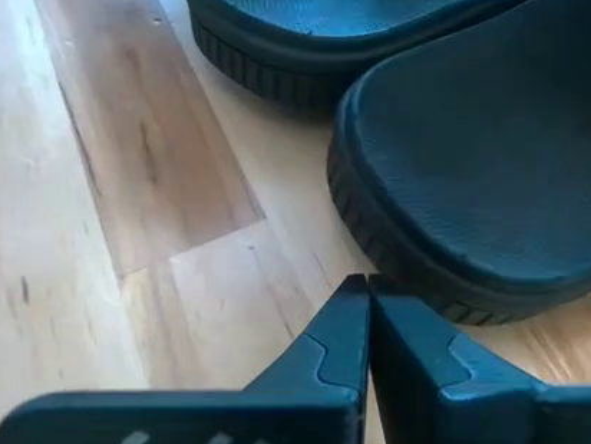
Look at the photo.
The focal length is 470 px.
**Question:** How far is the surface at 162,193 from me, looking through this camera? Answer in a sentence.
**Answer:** In camera coordinates, the surface at 162,193 has a depth of 14.0 centimetres.

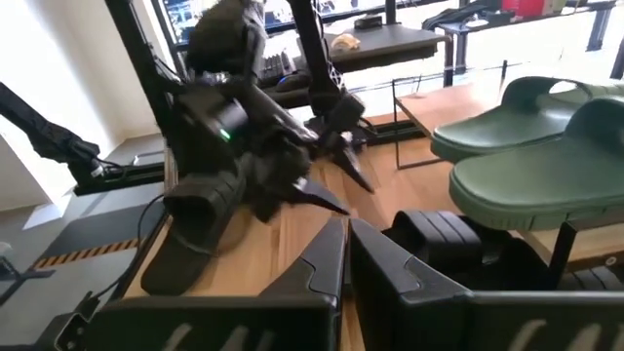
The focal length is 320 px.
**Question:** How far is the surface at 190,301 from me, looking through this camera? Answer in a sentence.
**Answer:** In camera coordinates, the surface at 190,301 has a depth of 3.5 centimetres.

